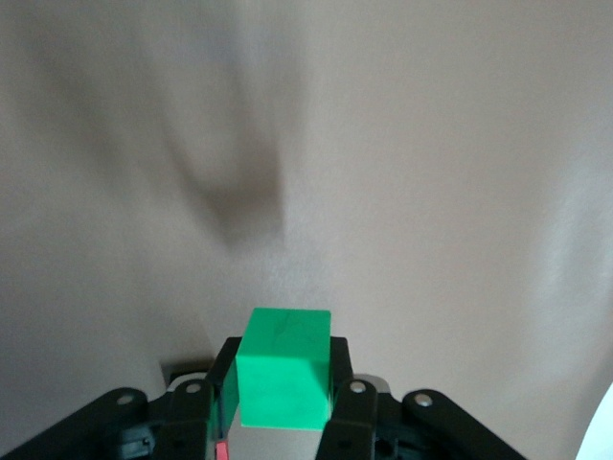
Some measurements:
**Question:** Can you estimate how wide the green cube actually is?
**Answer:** about 0.032 m

